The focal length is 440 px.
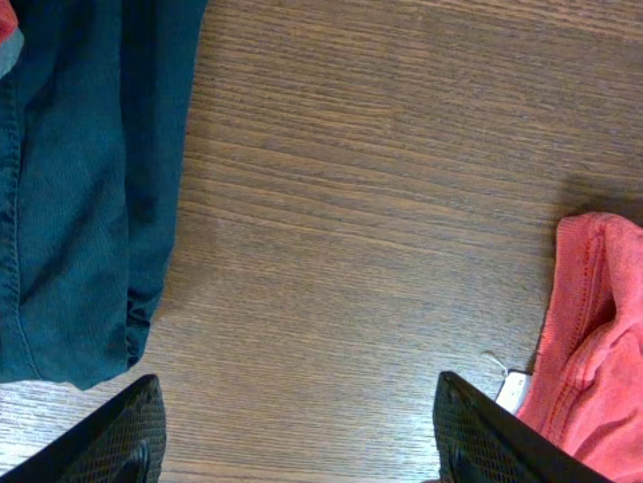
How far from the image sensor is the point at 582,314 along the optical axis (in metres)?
0.217

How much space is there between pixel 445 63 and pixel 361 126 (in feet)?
0.144

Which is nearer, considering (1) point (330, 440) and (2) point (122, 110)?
(2) point (122, 110)

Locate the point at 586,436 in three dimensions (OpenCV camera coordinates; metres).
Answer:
(0.134, 0.099, 0.225)

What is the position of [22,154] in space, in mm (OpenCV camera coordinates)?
(-108, -31, 152)

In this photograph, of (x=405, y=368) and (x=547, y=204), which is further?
(x=405, y=368)

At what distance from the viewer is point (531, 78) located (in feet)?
0.623

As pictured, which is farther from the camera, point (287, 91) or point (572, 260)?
point (572, 260)

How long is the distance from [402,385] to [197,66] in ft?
0.601

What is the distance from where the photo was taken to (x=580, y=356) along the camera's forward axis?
0.216 metres

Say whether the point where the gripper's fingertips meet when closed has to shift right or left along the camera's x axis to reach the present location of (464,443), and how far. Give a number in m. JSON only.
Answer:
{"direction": "right", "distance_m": 0.031}

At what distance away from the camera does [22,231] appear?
0.157 metres

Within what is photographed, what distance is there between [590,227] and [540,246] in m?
0.022

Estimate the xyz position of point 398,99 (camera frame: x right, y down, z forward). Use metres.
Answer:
(0.033, -0.061, 0.190)

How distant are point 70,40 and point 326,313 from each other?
15.6cm

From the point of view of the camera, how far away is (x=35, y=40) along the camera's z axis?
150mm

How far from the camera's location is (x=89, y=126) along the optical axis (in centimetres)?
15.5

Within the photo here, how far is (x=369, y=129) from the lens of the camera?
193 millimetres

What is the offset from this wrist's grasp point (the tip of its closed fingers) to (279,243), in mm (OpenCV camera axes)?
(-15, -33, 110)

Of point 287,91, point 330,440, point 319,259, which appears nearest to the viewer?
point 287,91

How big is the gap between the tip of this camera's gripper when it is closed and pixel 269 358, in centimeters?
13.1

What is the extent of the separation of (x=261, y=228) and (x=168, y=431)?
125 mm

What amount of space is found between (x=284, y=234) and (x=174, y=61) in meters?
0.086

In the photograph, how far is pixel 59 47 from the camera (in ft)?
0.497

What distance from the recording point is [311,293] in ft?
0.698

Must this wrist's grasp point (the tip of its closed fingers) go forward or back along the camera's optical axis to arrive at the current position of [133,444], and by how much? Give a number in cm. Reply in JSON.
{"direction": "back", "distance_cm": 1.8}

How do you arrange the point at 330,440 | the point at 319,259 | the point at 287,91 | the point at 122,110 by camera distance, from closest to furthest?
the point at 122,110, the point at 287,91, the point at 319,259, the point at 330,440
